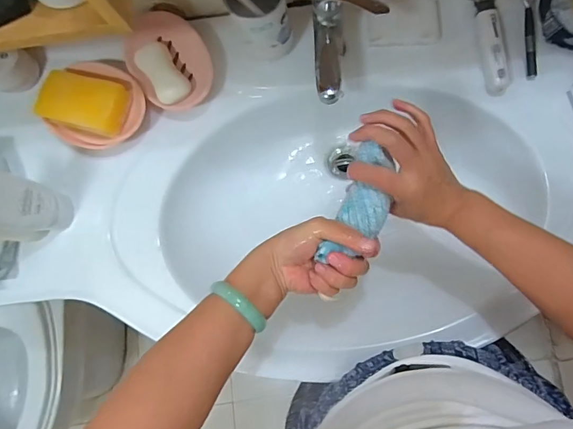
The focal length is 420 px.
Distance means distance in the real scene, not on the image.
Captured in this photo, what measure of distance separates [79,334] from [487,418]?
1.18 m

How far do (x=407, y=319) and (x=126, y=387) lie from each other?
1.258ft

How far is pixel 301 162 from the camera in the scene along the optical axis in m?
0.70

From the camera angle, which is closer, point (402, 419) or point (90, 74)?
point (402, 419)

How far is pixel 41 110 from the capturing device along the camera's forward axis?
1.990 feet

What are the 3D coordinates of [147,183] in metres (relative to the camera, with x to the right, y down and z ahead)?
(-0.195, -0.045, 0.633)

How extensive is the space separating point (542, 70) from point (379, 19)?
0.25m

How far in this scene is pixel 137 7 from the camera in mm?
615

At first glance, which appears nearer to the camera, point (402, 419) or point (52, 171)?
point (402, 419)

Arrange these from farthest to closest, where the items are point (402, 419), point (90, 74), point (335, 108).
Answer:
1. point (335, 108)
2. point (90, 74)
3. point (402, 419)

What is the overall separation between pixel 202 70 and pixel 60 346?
817 mm

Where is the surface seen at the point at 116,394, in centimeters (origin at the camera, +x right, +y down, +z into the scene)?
(-12.8, 14.0, 35.2)

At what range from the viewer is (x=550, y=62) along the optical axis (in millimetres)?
548

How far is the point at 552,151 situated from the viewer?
21.63 inches

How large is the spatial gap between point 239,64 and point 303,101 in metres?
0.11

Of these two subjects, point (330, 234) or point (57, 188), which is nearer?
point (330, 234)

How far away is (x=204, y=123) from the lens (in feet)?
2.16

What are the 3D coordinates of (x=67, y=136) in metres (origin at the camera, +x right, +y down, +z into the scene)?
(-0.296, -0.108, 0.622)

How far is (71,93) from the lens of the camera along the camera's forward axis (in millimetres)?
598

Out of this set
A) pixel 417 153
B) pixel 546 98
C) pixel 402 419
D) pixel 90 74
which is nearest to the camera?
pixel 402 419

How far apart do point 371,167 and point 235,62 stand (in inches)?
13.71

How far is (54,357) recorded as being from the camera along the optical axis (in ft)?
3.58

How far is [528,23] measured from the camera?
545 millimetres
